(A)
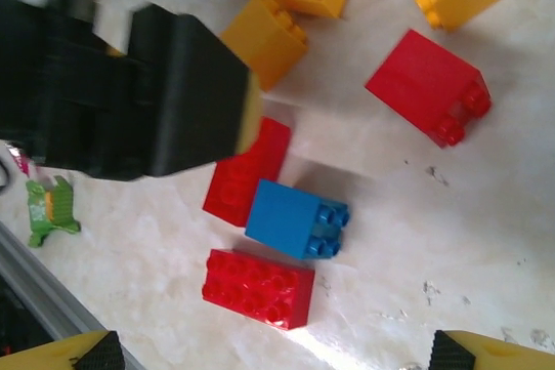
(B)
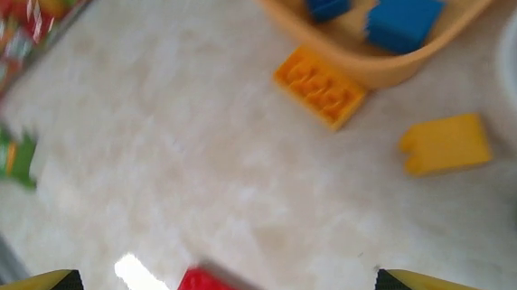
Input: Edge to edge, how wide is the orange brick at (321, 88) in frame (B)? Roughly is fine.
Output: Maybe 4 cm.
